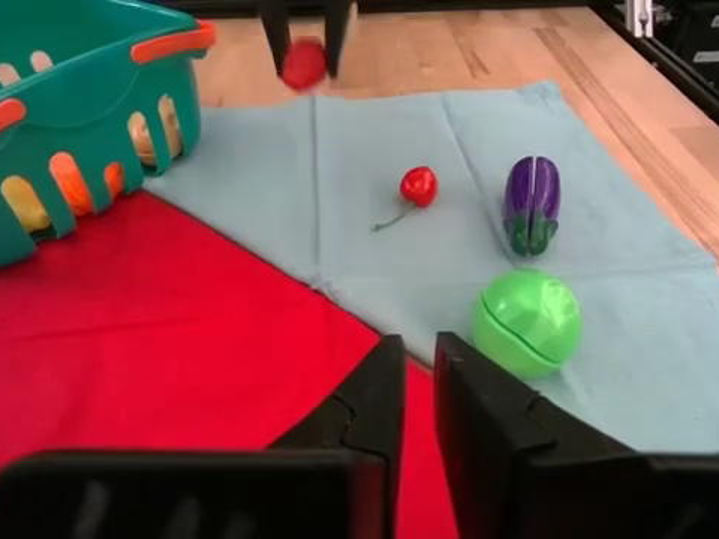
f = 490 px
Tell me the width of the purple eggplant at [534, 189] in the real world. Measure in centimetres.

3.0 cm

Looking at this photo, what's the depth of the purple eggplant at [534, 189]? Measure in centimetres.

28.8 cm

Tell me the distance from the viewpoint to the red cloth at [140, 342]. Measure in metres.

0.241 m

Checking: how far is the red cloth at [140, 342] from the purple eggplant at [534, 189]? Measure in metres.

0.233 m

